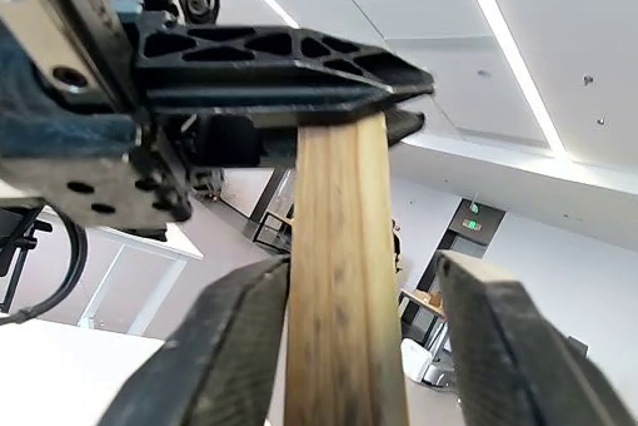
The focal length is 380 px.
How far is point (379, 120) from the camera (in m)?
0.11
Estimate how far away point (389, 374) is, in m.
0.09
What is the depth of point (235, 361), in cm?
6.9
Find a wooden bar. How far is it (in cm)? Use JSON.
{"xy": [347, 420], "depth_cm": 8.3}
